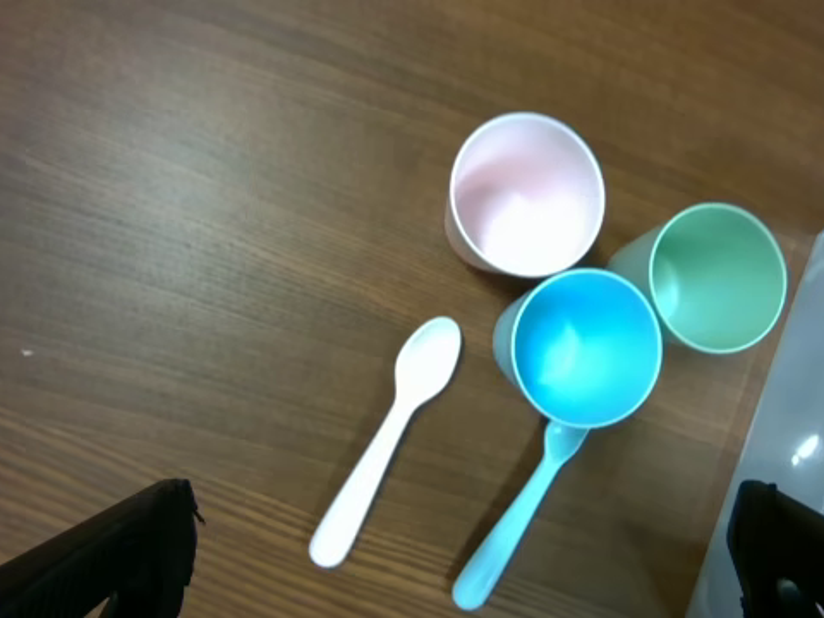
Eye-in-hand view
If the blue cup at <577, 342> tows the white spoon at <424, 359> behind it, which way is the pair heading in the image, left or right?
Right

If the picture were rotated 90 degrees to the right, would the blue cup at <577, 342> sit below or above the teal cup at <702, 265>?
Above

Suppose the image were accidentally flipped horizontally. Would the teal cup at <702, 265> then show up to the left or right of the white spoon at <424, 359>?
Left

